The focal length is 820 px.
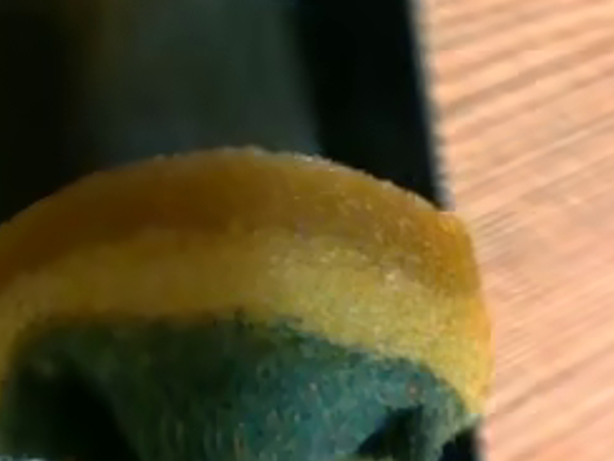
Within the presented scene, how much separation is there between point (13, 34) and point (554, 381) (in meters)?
0.190

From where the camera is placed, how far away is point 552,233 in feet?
0.769

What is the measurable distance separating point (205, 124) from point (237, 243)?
105 mm

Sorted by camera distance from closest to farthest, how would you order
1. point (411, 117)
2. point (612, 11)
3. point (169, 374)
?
point (169, 374)
point (411, 117)
point (612, 11)

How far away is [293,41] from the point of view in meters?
0.168

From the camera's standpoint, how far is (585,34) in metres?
0.212

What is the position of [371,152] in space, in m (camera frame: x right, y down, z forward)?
(0.012, -0.016, 0.168)

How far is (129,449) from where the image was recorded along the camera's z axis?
0.076 meters

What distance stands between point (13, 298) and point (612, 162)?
195 millimetres

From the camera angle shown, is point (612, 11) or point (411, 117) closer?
point (411, 117)

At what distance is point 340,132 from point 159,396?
112 millimetres

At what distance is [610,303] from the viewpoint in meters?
0.257

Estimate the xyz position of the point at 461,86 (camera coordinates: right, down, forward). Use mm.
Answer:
(37, -35, 201)

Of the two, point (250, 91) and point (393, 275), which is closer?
point (393, 275)

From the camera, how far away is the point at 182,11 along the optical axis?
6.26 inches

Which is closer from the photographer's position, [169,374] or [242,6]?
[169,374]

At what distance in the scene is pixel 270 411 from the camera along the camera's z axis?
68mm

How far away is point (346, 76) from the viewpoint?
16.2cm

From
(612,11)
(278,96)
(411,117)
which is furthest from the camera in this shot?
(612,11)

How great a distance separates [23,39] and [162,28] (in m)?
0.027

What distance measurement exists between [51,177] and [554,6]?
12.8 centimetres

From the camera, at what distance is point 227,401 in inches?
2.66

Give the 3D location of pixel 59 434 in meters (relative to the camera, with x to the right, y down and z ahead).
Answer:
(-0.024, 0.020, 0.077)
